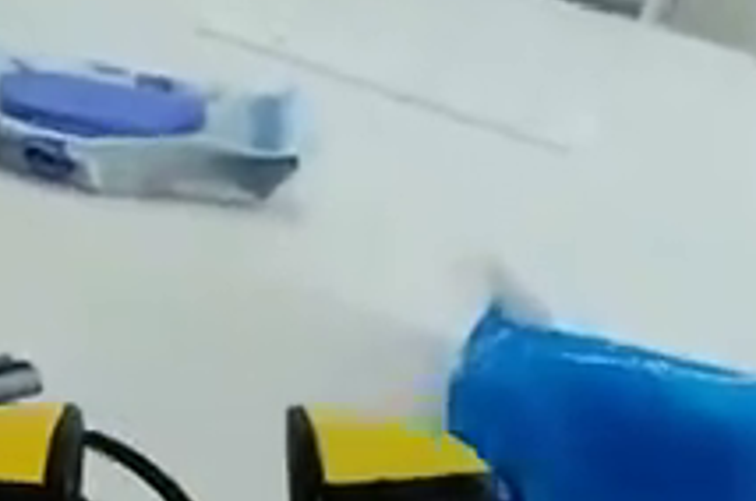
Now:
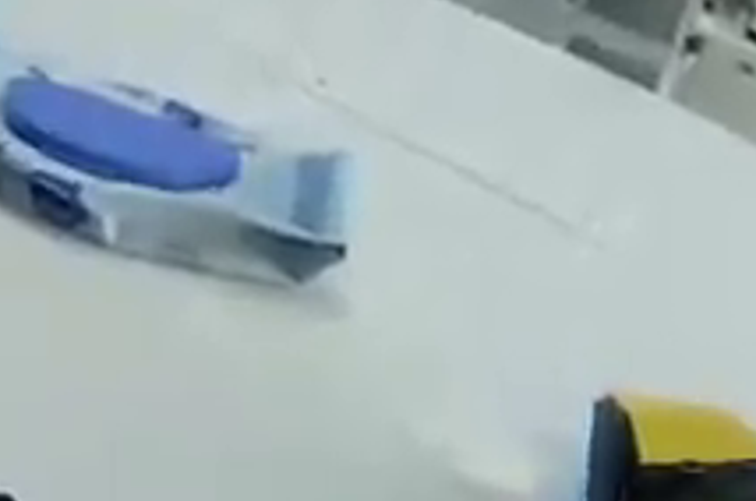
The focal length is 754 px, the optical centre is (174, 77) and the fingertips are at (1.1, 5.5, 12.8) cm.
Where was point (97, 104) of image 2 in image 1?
[78, 83]
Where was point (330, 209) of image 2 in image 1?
[284, 132]
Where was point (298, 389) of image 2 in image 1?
[270, 279]
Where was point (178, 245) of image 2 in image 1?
[155, 180]
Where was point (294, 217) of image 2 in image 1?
[253, 142]
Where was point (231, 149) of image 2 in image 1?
[198, 102]
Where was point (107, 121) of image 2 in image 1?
[88, 95]
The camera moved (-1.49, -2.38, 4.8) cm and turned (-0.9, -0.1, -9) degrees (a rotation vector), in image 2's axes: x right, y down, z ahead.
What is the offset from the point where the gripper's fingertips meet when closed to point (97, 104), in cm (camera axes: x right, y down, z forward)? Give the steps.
Same point in image 1: (78, 83)
Lens distortion: small
With the camera's turn undone = (78, 83) rotated by (0.9, 0.1, 9) degrees = (80, 56)
Shift in y = 56 - 104 = -48 px
Pixels from centre = 56 - 77 = -21 px
Depth = (focal length · move down - pixels from centre · move ahead) / shift = (754 · (-2.38) - (-21) · 4.8) / (-48) = (-1794.52 - (-100.8)) / (-48) = -1693.72 / (-48) = 35.3 cm
Right of the camera = (x - centre x) · depth / focal length = (97 - 174) · 35.3 / 754 = -3.6 cm
Down from the camera = (y - centre y) · depth / focal length = (104 - 77) · 35.3 / 754 = 1.3 cm
From the fingertips = (right, down, depth) - fingertips = (-3.6, 1.3, 35.3) - (1.1, 5.5, 12.8) = (-4.7, -4.2, 22.5) cm
Between the fingers? no
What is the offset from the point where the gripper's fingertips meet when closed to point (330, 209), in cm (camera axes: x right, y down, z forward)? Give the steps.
Same point in image 1: (284, 132)
Lens distortion: small
With the camera's turn undone = (284, 132) rotated by (0.9, 0.1, 9) degrees = (276, 137)
Shift in y = 137 - 209 = -72 px
Pixels from centre = 137 - 77 = 60 px
Depth = (focal length · move down - pixels from centre · move ahead) / shift = (754 · (-2.38) - 60 · 4.8) / (-72) = (-1794.52 - 288) / (-72) = -2082.52 / (-72) = 28.9 cm
Right of the camera ≈ 6.1 cm
Down from the camera ≈ 5.2 cm
From the fingertips = (right, down, depth) - fingertips = (6.1, 5.2, 28.9) - (1.1, 5.5, 12.8) = (5.0, -0.3, 16.1) cm
Between the fingers? no
